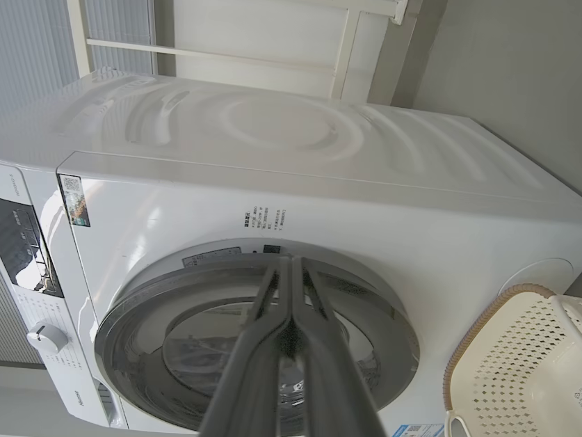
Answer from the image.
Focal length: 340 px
Input: Looking at this photo, would you say the surface at 428,386 is nearer to the camera than the surface at 475,234? Write 1 for yes and 0 for no.
Output: 0
Input: Looking at this photo, would you say the surface at 44,55 is nearer to the camera than the surface at 171,101? Write 1 for yes and 0 for no.
Output: 0
Input: Looking at this photo, would you say the surface at 433,122 is nearer to the camera than the surface at 287,177? Write 1 for yes and 0 for no.
Output: 0
Input: Give me the range from the camera to the surface at 479,116. Reply in plain English.
Output: Maybe 74.6 centimeters.
